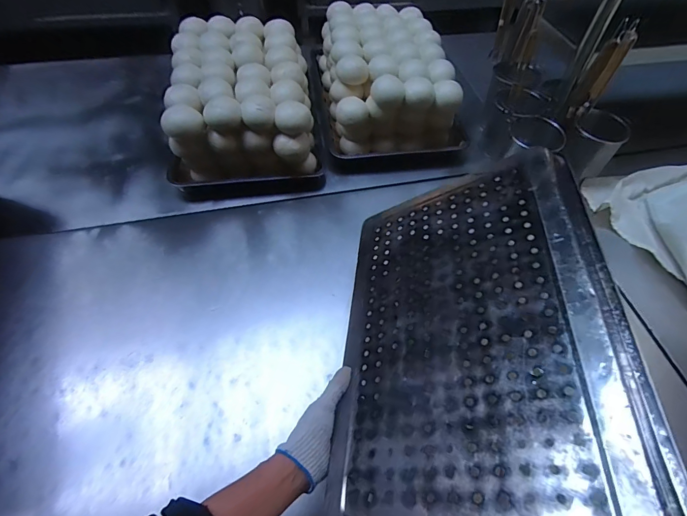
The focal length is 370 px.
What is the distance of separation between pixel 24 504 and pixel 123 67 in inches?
52.84

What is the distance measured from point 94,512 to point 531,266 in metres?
0.74

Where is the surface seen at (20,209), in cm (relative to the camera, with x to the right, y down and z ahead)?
(-78.7, -11.6, 95.2)

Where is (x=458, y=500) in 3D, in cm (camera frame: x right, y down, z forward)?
(11.6, 24.3, 35.2)

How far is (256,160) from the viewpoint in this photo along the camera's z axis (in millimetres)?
971

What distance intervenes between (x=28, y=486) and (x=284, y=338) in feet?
1.52

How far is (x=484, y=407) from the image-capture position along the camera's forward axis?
0.39 meters

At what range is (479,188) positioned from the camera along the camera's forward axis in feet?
1.95

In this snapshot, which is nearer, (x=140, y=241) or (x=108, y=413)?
(x=108, y=413)

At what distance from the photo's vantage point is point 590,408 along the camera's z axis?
33.3 cm

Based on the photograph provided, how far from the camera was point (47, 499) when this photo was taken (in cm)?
58.4

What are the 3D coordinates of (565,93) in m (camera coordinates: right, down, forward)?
(0.571, -0.419, 0.943)

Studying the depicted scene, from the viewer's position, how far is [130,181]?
103.6cm

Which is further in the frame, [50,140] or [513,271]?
[50,140]

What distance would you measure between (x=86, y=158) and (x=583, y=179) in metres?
1.38

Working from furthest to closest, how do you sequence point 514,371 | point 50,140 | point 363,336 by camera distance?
point 50,140 → point 363,336 → point 514,371

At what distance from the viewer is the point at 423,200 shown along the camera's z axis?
2.223ft

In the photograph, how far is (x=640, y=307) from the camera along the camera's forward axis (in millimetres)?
832

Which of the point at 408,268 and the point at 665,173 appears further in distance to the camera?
the point at 665,173

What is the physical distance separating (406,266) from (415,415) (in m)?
0.24

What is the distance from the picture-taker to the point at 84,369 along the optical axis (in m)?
0.70

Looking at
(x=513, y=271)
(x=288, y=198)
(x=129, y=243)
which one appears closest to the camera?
(x=513, y=271)

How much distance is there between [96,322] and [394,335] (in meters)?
0.59
